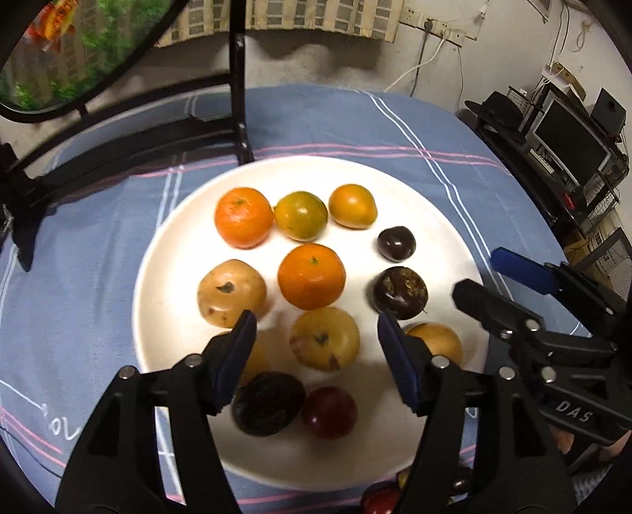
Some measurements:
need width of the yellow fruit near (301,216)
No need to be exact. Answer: 4 cm
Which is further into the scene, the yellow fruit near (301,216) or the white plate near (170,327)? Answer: the yellow fruit
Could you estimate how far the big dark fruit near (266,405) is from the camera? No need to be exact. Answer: 10 cm
